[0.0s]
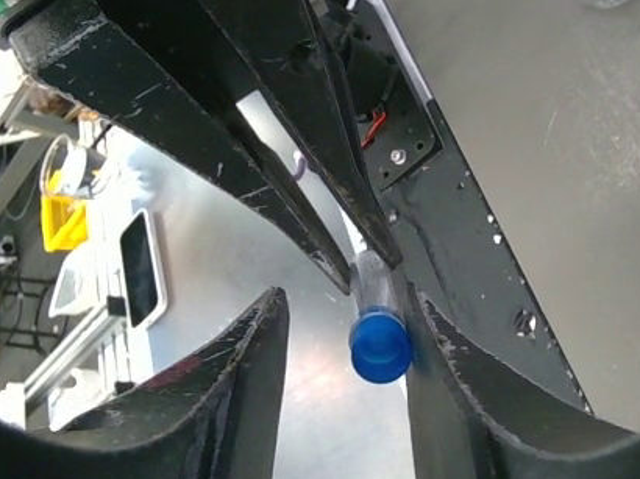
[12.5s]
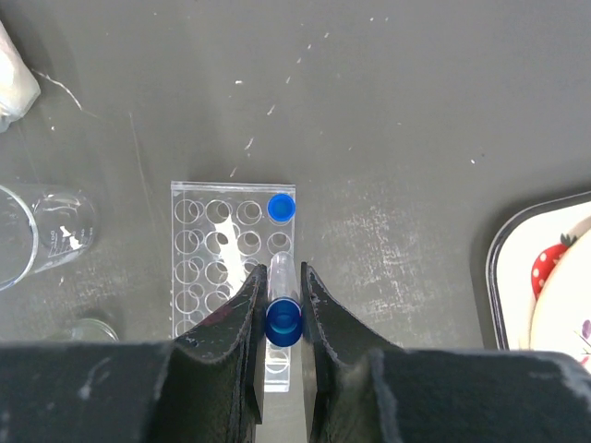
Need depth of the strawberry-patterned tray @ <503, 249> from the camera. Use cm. 24.5
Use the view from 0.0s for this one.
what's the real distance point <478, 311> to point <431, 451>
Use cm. 35.8
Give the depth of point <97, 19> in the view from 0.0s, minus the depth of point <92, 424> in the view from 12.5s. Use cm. 9.7
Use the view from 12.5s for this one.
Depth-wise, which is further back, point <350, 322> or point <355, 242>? point <355, 242>
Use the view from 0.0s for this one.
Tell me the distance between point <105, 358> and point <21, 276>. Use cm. 269.6
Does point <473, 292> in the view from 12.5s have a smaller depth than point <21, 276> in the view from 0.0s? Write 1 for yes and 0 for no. 1
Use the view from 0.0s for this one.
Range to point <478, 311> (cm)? 44.5
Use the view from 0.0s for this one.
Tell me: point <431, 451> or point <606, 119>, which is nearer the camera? point <431, 451>
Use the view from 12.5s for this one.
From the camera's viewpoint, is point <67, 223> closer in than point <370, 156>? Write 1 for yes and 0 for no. 1
